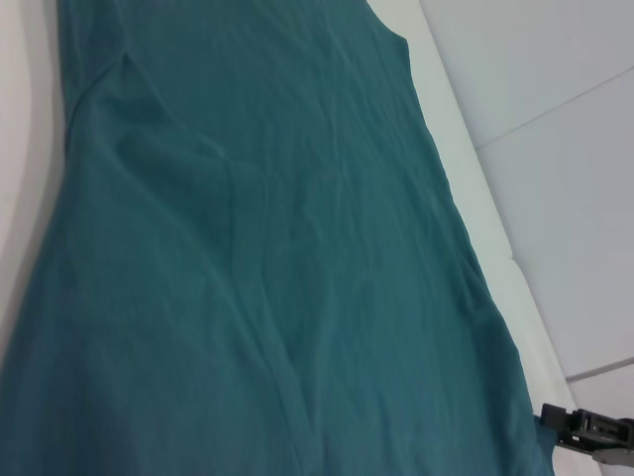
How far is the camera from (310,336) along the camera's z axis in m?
0.318

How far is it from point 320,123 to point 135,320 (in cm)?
27.5

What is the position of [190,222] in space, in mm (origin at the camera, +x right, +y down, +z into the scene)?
(-54, -9, 270)

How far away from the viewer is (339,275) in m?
0.376

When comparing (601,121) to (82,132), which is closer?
(82,132)

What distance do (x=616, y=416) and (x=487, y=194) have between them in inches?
13.30

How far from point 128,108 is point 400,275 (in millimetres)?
266

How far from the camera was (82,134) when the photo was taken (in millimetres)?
233

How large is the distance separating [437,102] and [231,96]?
1.832 feet

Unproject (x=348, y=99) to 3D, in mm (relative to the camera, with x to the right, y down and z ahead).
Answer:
(34, -126, 536)

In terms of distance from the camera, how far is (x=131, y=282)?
22.4 centimetres

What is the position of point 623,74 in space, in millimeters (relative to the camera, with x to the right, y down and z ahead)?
(430, -229, 836)

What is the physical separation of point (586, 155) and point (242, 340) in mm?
729

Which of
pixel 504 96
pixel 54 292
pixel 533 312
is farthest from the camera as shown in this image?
pixel 504 96

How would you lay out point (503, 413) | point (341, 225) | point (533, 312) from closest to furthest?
point (341, 225)
point (503, 413)
point (533, 312)

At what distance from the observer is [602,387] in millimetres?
770

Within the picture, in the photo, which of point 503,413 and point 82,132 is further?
point 503,413

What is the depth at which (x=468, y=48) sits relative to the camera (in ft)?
3.286

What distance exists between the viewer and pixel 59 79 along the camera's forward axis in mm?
250

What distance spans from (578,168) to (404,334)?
1.811 ft

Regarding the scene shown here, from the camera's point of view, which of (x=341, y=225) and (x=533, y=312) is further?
(x=533, y=312)

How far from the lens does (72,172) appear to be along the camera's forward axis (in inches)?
8.86

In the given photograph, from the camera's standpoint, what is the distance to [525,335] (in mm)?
723
